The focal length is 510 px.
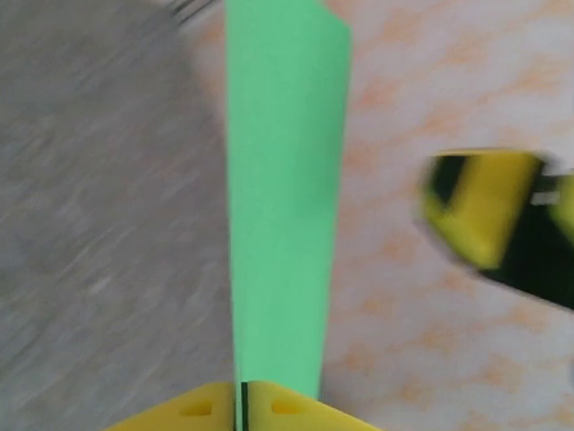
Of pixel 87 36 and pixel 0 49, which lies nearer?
pixel 0 49

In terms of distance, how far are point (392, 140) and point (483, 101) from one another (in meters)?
0.12

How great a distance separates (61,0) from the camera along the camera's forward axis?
0.53 meters

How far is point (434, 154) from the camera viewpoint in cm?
72.5

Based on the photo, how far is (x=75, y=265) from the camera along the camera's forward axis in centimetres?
41.2

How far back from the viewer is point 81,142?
0.47 meters

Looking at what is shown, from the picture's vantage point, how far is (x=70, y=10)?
1.762ft

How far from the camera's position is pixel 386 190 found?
753mm

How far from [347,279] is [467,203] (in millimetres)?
569

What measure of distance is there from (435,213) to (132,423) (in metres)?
0.18

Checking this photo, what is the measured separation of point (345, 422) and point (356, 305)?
2.385 ft

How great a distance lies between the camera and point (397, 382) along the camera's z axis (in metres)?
0.78

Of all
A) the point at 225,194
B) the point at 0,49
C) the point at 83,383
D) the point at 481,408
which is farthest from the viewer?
the point at 481,408

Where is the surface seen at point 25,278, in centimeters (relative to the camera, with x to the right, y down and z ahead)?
(-19.7, 4.7, 36.3)

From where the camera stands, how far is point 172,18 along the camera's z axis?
2.482 feet

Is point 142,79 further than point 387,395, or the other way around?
point 387,395

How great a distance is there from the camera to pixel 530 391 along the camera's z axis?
28.25 inches

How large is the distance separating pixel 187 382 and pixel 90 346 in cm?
12.0

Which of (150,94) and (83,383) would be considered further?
(150,94)

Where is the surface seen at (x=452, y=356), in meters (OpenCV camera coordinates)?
(0.234, 0.202, 0.748)

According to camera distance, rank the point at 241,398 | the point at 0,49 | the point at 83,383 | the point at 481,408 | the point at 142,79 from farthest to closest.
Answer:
the point at 481,408, the point at 142,79, the point at 0,49, the point at 83,383, the point at 241,398

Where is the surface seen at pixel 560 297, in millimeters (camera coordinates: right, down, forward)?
(118, 36, 233)

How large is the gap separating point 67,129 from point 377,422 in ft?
2.06
